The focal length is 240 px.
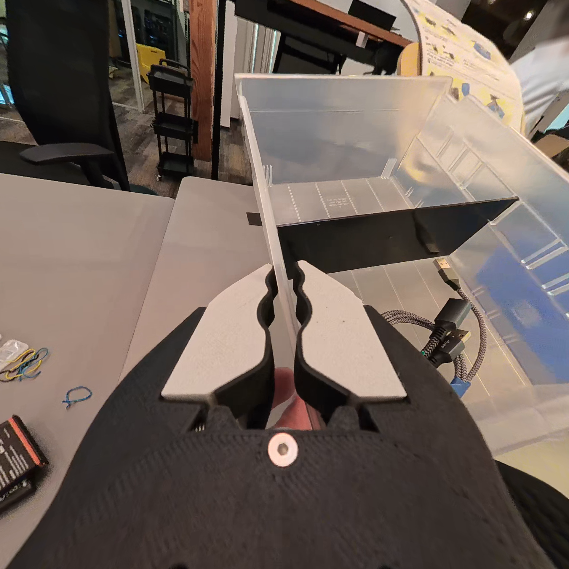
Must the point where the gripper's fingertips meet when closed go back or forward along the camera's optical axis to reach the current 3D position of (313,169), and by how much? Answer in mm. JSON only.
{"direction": "forward", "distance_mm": 138}

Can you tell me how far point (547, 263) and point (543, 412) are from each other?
103 mm

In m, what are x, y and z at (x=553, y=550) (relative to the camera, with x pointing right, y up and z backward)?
(0.224, -0.222, -0.199)

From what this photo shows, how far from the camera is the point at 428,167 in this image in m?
0.260

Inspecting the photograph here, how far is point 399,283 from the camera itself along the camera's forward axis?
0.223m

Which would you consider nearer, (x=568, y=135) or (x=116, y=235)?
(x=116, y=235)

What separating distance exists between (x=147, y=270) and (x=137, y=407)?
40.0cm

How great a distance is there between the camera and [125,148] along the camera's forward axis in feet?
7.422

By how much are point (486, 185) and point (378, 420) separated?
246 millimetres

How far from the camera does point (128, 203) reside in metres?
0.523

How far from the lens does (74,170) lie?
881 mm

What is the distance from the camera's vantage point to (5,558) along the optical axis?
0.577 ft

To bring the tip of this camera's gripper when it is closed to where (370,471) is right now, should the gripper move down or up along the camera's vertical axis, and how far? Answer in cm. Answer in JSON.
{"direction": "down", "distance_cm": 4.7}

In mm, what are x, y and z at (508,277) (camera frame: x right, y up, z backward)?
(185, 6, -197)

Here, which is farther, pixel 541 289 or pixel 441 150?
pixel 441 150

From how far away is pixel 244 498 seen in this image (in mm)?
43

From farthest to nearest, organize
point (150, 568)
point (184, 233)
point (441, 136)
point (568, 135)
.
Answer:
point (568, 135)
point (184, 233)
point (441, 136)
point (150, 568)

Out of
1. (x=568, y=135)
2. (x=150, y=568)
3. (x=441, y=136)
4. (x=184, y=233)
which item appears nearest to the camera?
(x=150, y=568)

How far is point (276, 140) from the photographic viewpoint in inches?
9.74

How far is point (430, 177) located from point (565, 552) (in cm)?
35.3

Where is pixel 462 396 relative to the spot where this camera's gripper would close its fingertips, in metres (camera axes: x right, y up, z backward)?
(0.133, -0.094, -0.037)

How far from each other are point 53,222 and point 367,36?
1721 mm

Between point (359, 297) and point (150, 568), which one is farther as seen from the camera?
point (359, 297)

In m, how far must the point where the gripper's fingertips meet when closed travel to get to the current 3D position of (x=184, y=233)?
0.324

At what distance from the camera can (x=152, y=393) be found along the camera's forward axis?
2.50 inches

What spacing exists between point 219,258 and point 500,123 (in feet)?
1.148

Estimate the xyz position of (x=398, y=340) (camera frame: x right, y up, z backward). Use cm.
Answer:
(3.7, -1.9, -7.9)
